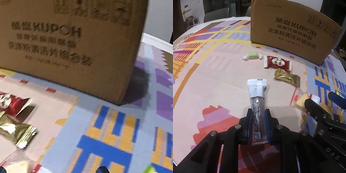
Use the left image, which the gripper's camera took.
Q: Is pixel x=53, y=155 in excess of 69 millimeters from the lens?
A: yes
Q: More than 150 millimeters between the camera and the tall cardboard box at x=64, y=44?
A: yes
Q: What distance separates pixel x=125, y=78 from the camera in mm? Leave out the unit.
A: 180
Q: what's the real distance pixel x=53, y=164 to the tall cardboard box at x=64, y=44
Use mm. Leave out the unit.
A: 137
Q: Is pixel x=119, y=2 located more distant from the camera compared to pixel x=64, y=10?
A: no
